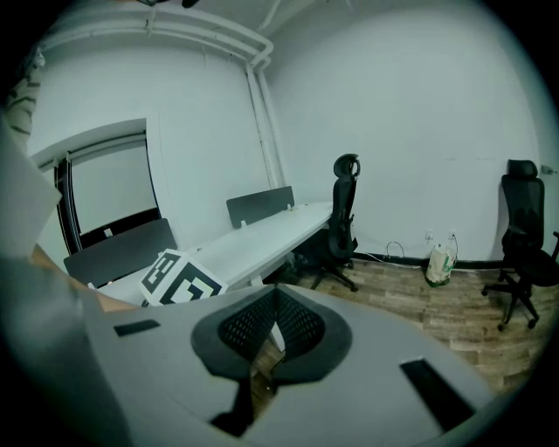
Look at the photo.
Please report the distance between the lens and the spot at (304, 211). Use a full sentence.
Relative to the camera, the spot at (304, 211) sits at a depth of 118.4 cm.
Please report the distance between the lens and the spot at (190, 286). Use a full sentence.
Relative to the camera, the spot at (190, 286) sits at a depth of 11.6 cm.
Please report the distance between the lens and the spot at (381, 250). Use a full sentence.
Relative to the camera, the spot at (381, 250) sits at a depth of 122.7 cm.
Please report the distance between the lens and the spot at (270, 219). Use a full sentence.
Relative to the camera, the spot at (270, 219) sits at a depth of 116.6 cm.
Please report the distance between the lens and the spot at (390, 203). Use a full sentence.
Relative to the camera, the spot at (390, 203) sits at a depth of 104.7 cm.
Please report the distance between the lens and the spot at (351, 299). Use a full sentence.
Relative to the camera, the spot at (351, 299) sits at a depth of 95.4 cm.
